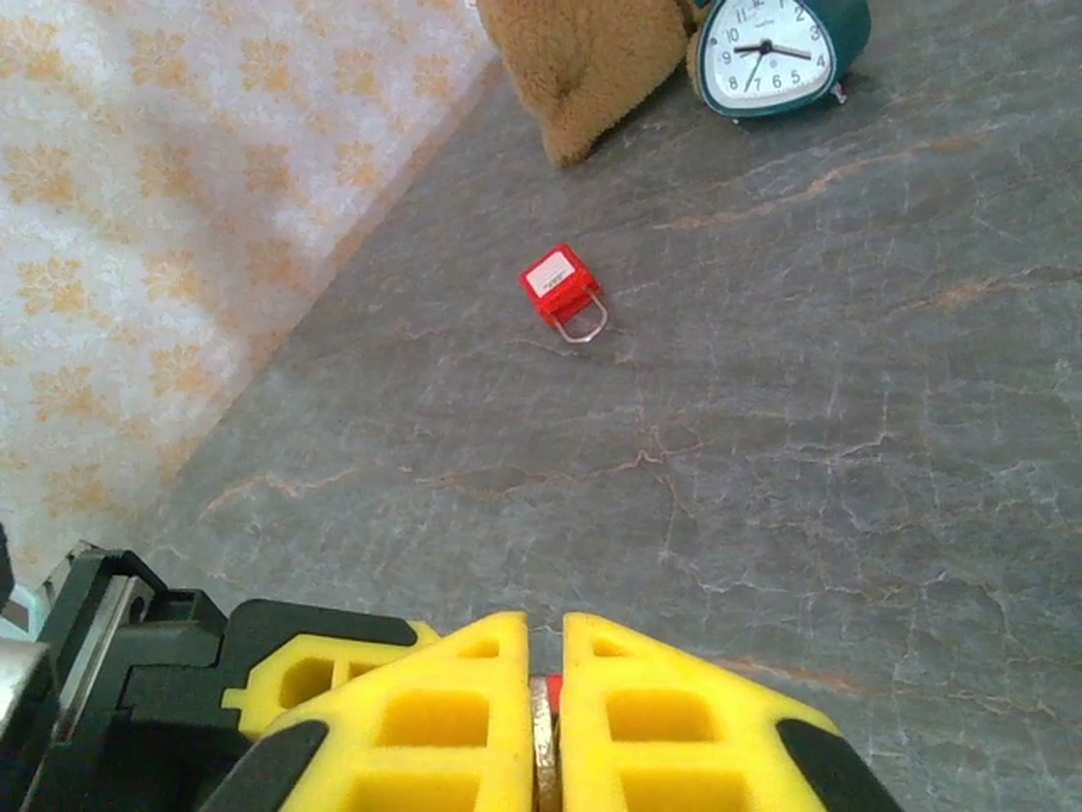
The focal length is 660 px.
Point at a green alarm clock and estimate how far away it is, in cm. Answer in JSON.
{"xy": [771, 58], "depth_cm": 37.9}
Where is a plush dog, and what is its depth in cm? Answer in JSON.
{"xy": [584, 60], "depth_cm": 45.8}
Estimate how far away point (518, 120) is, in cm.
62.8
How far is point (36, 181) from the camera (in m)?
0.545
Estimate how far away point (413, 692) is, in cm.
7.1
